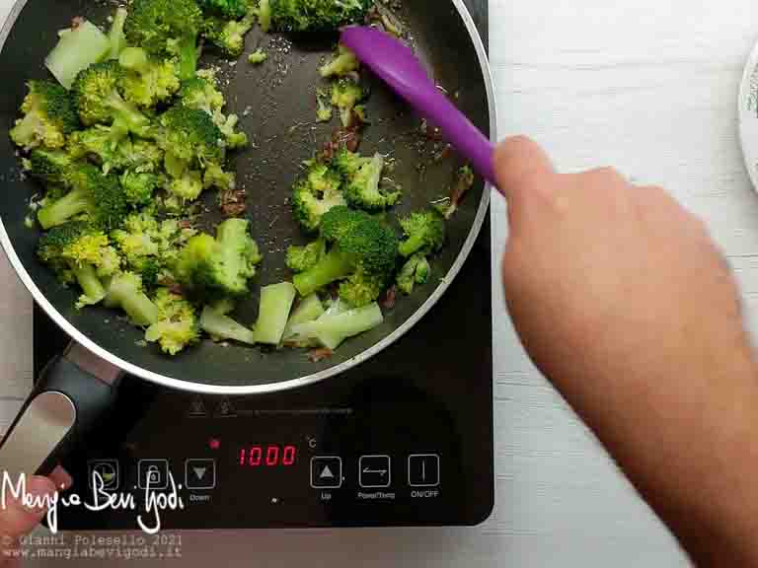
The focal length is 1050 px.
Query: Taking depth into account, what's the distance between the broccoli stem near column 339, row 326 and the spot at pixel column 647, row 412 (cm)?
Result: 22.1
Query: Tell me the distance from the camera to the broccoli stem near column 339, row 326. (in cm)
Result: 61.0
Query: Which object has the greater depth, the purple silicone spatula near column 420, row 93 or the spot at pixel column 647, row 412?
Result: purple silicone spatula near column 420, row 93
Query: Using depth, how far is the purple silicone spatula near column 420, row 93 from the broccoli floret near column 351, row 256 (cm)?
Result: 9.9
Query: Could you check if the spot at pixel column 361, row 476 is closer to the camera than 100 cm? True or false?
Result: true
